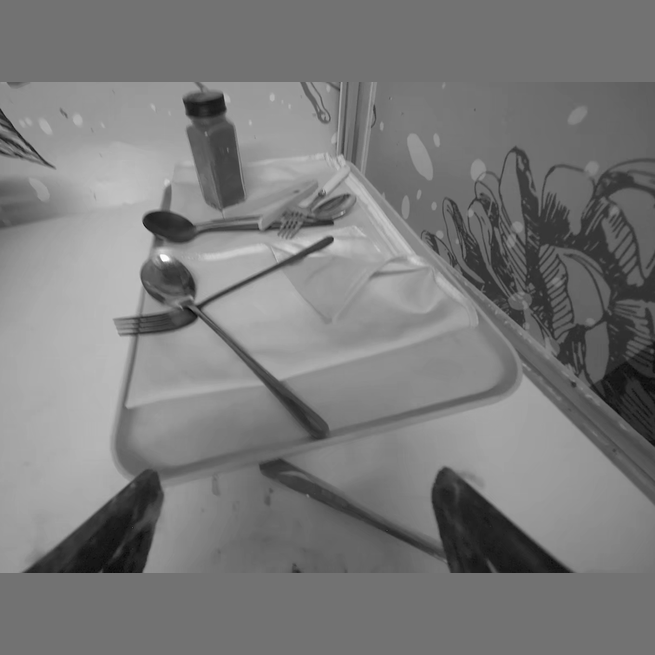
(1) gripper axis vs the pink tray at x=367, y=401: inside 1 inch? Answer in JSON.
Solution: {"value": false}
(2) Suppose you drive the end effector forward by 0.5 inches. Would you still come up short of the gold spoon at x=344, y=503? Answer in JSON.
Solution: {"value": true}
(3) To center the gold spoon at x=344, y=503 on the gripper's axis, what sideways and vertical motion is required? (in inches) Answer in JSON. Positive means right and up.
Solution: {"right_in": 1.1, "up_in": -2.4}
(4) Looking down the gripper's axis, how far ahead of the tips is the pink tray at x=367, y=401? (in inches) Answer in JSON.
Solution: {"value_in": 3.3}
